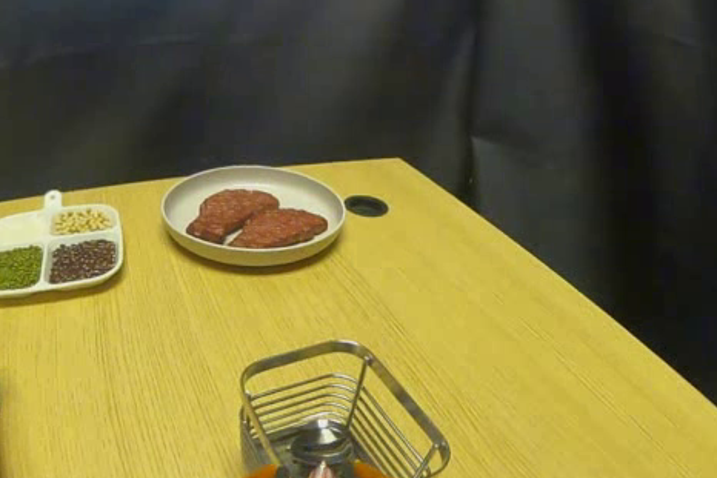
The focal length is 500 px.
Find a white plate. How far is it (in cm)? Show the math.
Position in the image: (303, 195)
Endpoints: (163, 215), (345, 215)
Size in the image = 345 - 163 = 182 px
Real size ~ 19.4 cm
Depth = focal length * real size / size in the image = 500 * 19.4 / 182 = 53.3 cm
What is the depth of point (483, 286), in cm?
44.5
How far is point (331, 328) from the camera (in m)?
0.392
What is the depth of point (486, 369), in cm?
35.1
